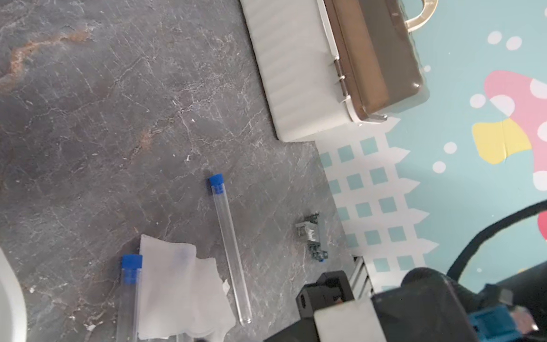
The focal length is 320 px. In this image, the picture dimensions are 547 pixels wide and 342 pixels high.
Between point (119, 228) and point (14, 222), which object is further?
point (119, 228)

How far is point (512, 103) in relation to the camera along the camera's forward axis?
55.7 cm

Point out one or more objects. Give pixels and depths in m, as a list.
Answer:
- white wipe (182, 289): 0.277 m

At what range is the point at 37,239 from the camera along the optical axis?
196 mm

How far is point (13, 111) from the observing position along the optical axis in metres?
0.202

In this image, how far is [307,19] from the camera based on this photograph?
467 mm

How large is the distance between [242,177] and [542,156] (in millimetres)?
487

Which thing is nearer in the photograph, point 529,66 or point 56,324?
point 56,324

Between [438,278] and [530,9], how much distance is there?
23.01 inches

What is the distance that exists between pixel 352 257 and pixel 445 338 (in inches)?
23.42

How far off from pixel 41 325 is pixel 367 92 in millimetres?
429

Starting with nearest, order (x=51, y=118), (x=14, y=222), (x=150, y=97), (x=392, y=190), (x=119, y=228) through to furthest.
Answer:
(x=14, y=222)
(x=51, y=118)
(x=119, y=228)
(x=150, y=97)
(x=392, y=190)

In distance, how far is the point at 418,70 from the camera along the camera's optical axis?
0.426 m

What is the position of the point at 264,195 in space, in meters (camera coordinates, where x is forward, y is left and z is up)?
(0.453, 0.015, -0.033)

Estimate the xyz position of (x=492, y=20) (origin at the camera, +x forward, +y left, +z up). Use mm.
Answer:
(548, -343, 223)

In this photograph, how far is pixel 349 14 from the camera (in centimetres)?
45.3

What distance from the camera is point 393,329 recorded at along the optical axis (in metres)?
0.116

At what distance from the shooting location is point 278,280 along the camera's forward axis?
16.87 inches
